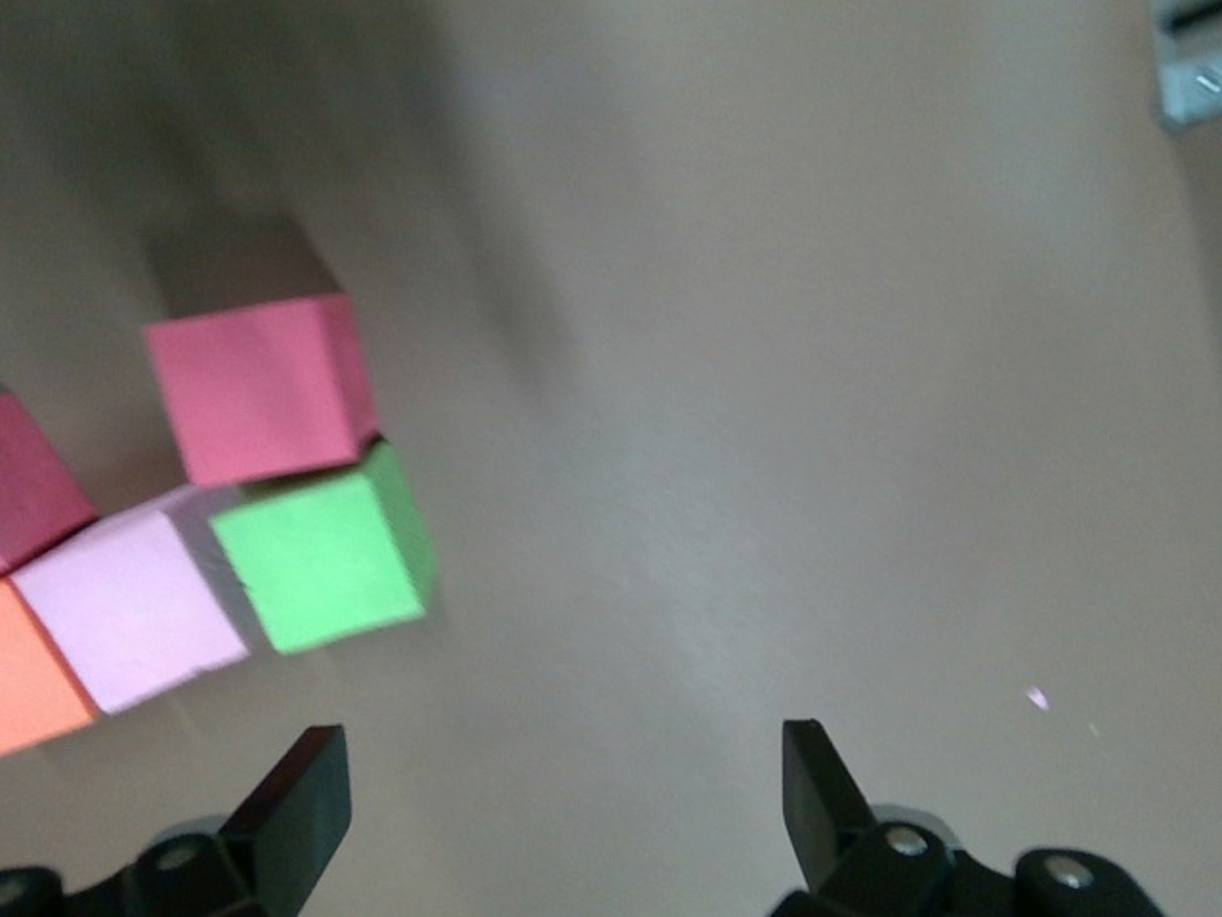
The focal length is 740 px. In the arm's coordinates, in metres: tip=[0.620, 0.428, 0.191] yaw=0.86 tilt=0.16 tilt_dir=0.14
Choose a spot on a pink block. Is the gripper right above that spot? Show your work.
Pink block: pixel (134, 610)
Going straight down, the gripper lands at: (537, 498)
Offset right in the image: about -0.155 m
Offset up in the image: about -0.020 m
Image right, in the arm's axes = (cos(yaw), sin(yaw)) = (cos(0.86), sin(0.86)) = (0.652, 0.758)
Image up, in the arm's axes = (-sin(yaw), cos(yaw)) = (-0.758, 0.652)
Move = offset right * image right + offset up * image up = -0.155 * (0.652, 0.758) + (-0.020) * (-0.758, 0.652) = (-0.086, -0.131) m
New position = tip + move = (0.620, 0.428) + (-0.086, -0.131) = (0.534, 0.297) m
Distance to move = sqrt((-0.086)^2 + (-0.131)^2) = 0.157 m
Lined up (within 0.02 m)? 0.157 >= 0.02, so no
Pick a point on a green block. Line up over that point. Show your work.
Green block: pixel (323, 553)
Going straight down, the gripper lands at: (537, 498)
Offset right in the image: about -0.084 m
Offset up in the image: about -0.001 m
Image right, in the arm's axes = (cos(yaw), sin(yaw)) = (cos(0.86), sin(0.86)) = (0.652, 0.758)
Image up, in the arm's axes = (-sin(yaw), cos(yaw)) = (-0.758, 0.652)
Move = offset right * image right + offset up * image up = -0.084 * (0.652, 0.758) + (-0.001) * (-0.758, 0.652) = (-0.054, -0.064) m
New position = tip + move = (0.620, 0.428) + (-0.054, -0.064) = (0.566, 0.364) m
Distance to move = sqrt((-0.054)^2 + (-0.064)^2) = 0.084 m
Lined up already (within 0.02 m)? 0.084 >= 0.02, so no
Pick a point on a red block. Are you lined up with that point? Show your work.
Red block: pixel (262, 388)
Going straight down, the gripper lands at: (537, 498)
Offset right in the image: about -0.099 m
Offset up in the image: about 0.063 m
Image right, in the arm's axes = (cos(yaw), sin(yaw)) = (cos(0.86), sin(0.86)) = (0.652, 0.758)
Image up, in the arm's axes = (-sin(yaw), cos(yaw)) = (-0.758, 0.652)
Move = offset right * image right + offset up * image up = -0.099 * (0.652, 0.758) + 0.063 * (-0.758, 0.652) = (-0.112, -0.034) m
New position = tip + move = (0.620, 0.428) + (-0.112, -0.034) = (0.508, 0.394) m
Distance to move = sqrt((-0.112)^2 + (-0.034)^2) = 0.117 m
Lined up (within 0.02 m)? 0.117 >= 0.02, so no
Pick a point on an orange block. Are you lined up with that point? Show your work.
Orange block: pixel (29, 673)
Going straight down, the gripper lands at: (537, 498)
Offset right in the image: about -0.194 m
Offset up in the image: about -0.042 m
Image right, in the arm's axes = (cos(yaw), sin(yaw)) = (cos(0.86), sin(0.86)) = (0.652, 0.758)
Image up, in the arm's axes = (-sin(yaw), cos(yaw)) = (-0.758, 0.652)
Move = offset right * image right + offset up * image up = -0.194 * (0.652, 0.758) + (-0.042) * (-0.758, 0.652) = (-0.095, -0.174) m
New position = tip + move = (0.620, 0.428) + (-0.095, -0.174) = (0.525, 0.254) m
Distance to move = sqrt((-0.095)^2 + (-0.174)^2) = 0.198 m
Lined up (within 0.02 m)? 0.198 >= 0.02, so no
